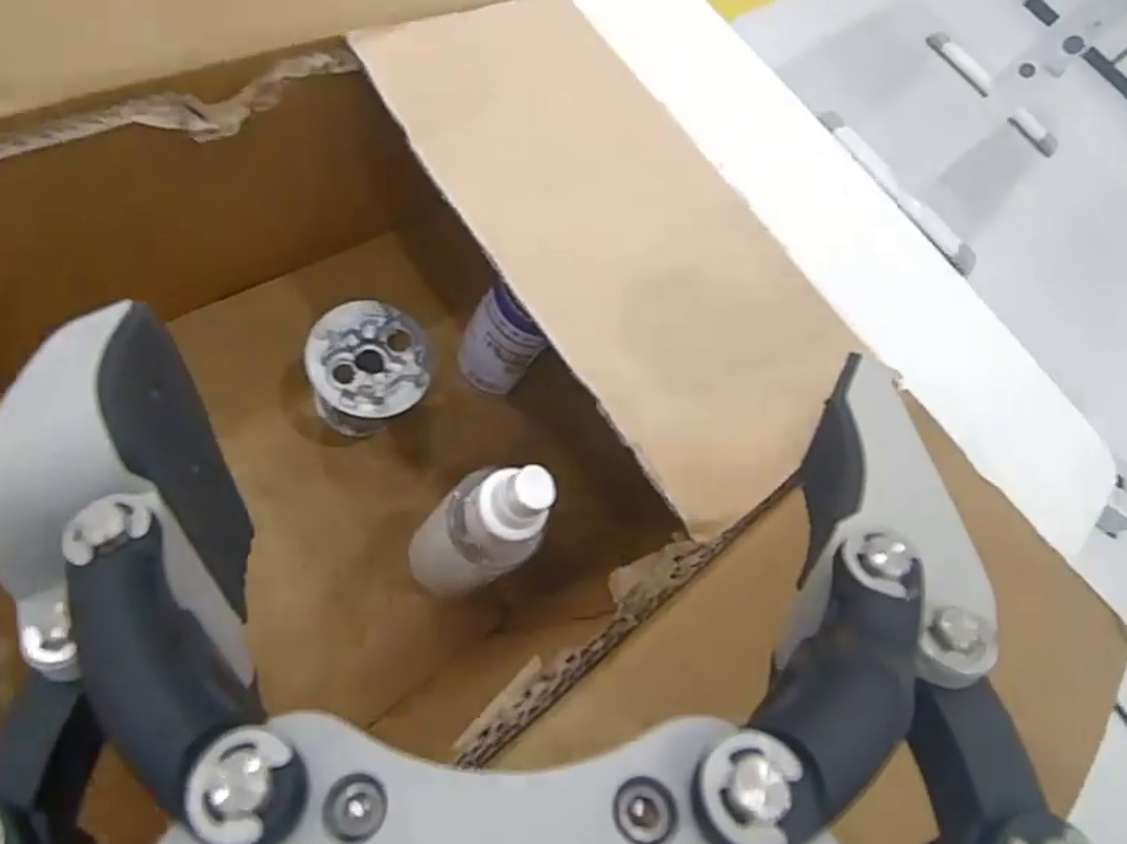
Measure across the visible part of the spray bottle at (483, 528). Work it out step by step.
Real span: about 3.9 cm
Endpoints: (448, 493), (522, 566)
Apparent span = sqrt((522 - 448)^2 + (566 - 493)^2) = 104 px
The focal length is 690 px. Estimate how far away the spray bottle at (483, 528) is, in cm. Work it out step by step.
Depth = focal length * real span / apparent span = 690 * 3.9 / 104 = 25.9 cm
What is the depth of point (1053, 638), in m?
0.226
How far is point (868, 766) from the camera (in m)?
0.065
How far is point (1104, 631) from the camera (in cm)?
23.3
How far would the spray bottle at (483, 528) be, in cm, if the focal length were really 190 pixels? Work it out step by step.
Depth = focal length * real span / apparent span = 190 * 3.9 / 104 = 7.1 cm
